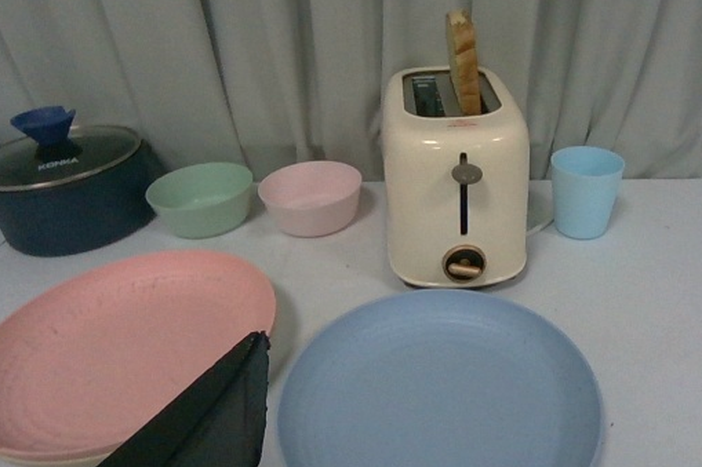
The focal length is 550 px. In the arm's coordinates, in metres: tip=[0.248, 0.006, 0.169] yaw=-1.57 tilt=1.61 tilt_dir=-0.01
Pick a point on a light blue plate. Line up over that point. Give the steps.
Light blue plate: at (439, 413)
Spot straight below the gripper: below the image
Gap right in the image ≈ -0.005 m
Gap up in the image ≈ 0.206 m
Image right, in the arm's axes = (cos(yaw), sin(yaw)) = (cos(-1.57), sin(-1.57)) = (0.001, -1.000)
Image up, in the arm's axes = (-sin(yaw), cos(yaw)) = (1.000, 0.001)
Move = gap right * image right + gap up * image up = -0.005 * (0.001, -1.000) + 0.206 * (1.000, 0.001) = (0.206, 0.005) m
New position = tip + move = (0.248, 0.006) + (0.206, 0.005) = (0.454, 0.011) m
Distance to move = sqrt(0.206^2 + 0.005^2) = 0.206 m
Lined up before the move (within 0.02 m)? 0.206 >= 0.02, so no
